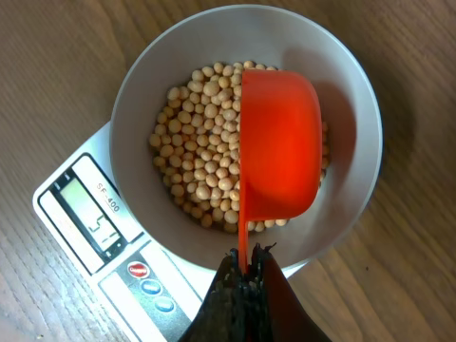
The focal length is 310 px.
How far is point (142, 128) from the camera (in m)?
0.158
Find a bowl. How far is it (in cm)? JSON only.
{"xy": [264, 34], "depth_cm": 14.7}
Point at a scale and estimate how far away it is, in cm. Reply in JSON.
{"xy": [148, 285], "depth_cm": 20.5}
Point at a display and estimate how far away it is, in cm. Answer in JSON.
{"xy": [100, 227], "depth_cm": 20.8}
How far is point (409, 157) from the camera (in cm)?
20.9
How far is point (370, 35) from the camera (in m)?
0.213
